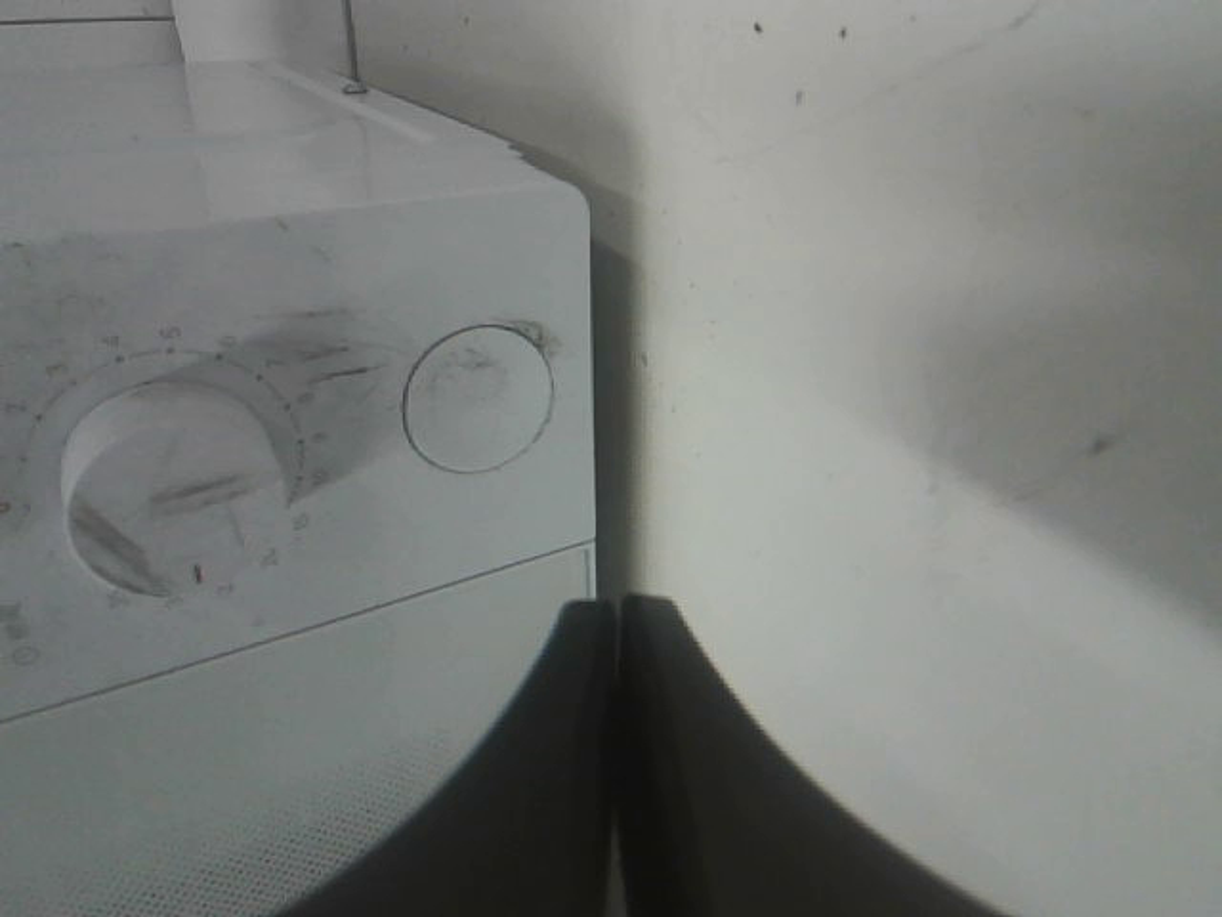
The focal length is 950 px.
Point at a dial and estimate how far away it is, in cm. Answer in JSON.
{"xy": [172, 482], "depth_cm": 17.0}
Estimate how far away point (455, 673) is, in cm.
23.9
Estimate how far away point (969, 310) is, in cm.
14.5
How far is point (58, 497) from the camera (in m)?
0.177
